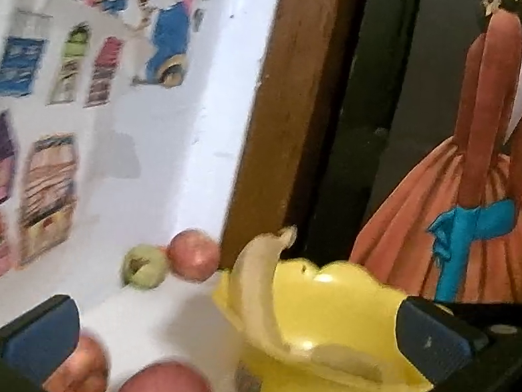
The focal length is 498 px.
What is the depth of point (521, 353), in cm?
8.4
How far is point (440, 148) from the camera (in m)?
0.913
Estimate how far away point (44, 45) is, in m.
0.327
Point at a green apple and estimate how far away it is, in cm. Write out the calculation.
Location: (145, 266)
Endpoints: (122, 265), (169, 270)
Size in the image = sqrt((169 - 122)^2 + (270 - 265)^2) = 47 px
True size ≈ 5.5 cm
Distance from the camera = focal length * true size / size in the image = 498 * 5.5 / 47 = 58.3 cm
